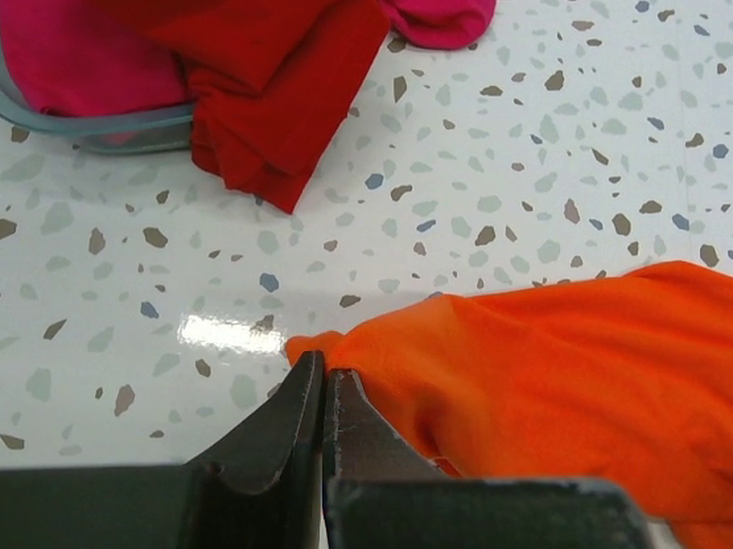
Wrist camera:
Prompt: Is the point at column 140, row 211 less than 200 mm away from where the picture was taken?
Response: no

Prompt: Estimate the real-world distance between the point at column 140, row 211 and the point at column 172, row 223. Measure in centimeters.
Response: 2.6 cm

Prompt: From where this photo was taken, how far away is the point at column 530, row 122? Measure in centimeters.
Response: 43.1 cm

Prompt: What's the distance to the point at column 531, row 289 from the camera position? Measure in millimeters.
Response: 367 mm

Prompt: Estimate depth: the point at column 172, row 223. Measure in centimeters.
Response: 38.1 cm

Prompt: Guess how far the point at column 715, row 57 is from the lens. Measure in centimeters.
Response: 46.6 cm

